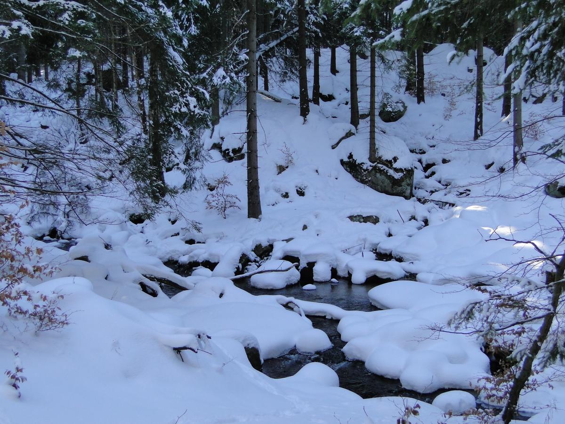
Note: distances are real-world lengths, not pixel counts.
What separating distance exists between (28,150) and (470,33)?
5265mm

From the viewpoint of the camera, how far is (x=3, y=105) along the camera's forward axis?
7.57m

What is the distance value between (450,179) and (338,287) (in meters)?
8.79

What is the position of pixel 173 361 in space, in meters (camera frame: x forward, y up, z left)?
(4.32, -1.54, 1.13)

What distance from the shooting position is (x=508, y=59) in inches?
169

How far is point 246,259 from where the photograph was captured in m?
13.3

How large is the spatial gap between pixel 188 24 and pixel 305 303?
504 inches

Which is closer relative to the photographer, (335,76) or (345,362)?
(345,362)

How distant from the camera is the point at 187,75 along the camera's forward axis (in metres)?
9.41

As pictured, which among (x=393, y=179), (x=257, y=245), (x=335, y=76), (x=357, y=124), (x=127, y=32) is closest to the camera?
(x=127, y=32)

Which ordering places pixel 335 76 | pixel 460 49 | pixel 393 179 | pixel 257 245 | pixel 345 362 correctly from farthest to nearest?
1. pixel 335 76
2. pixel 393 179
3. pixel 257 245
4. pixel 345 362
5. pixel 460 49

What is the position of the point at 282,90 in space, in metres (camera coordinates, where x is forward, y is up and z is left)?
(26.30, 7.65, -0.01)

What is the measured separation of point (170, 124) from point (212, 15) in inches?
299

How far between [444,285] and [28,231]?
15044mm

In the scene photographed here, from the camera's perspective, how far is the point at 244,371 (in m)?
5.19

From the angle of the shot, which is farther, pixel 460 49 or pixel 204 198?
pixel 204 198

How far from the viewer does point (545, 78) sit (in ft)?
13.5

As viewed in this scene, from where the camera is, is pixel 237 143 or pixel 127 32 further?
pixel 237 143

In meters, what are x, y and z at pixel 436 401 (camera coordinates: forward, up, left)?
(5.63, -2.54, -2.08)

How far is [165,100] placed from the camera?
10.2 m

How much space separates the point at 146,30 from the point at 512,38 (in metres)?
6.91

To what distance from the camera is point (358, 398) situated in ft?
17.8

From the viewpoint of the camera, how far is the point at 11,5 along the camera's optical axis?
6145 millimetres
